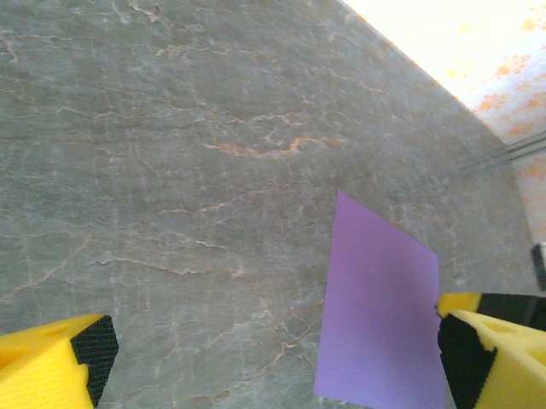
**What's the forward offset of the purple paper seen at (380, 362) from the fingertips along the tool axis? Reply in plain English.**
Roughly 15 centimetres ahead of the tips.

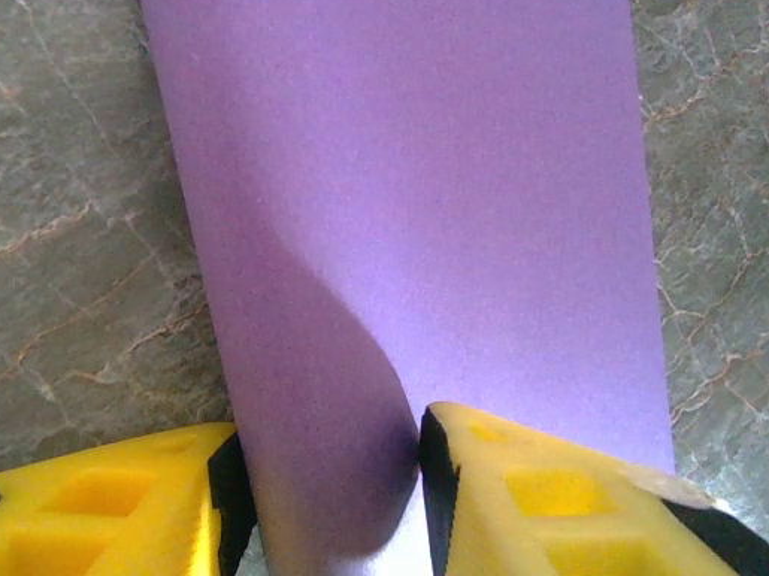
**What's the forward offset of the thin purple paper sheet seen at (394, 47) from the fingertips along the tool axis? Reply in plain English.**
Roughly 3 centimetres ahead of the tips.

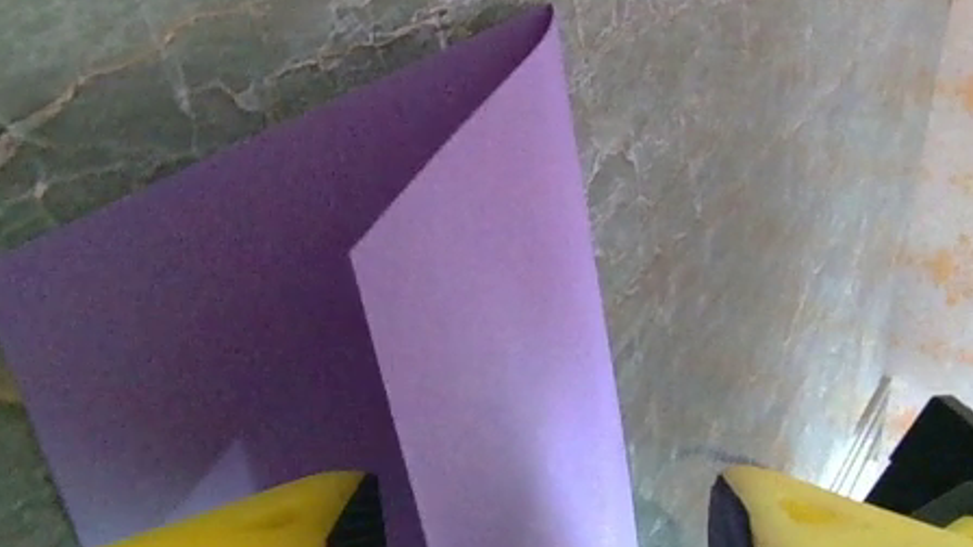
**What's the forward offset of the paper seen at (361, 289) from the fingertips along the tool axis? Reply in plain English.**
Roughly 2 centimetres ahead of the tips.

